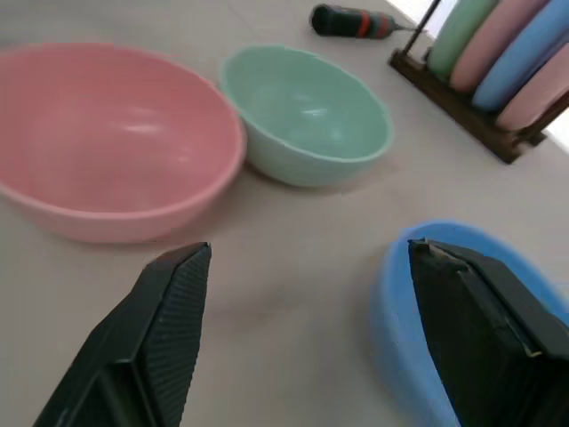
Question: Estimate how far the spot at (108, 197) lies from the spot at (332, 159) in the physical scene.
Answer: Around 138 mm.

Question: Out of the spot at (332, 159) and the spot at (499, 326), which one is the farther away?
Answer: The spot at (332, 159) is further away.

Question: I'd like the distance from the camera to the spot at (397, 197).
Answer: Estimated at 302 mm.

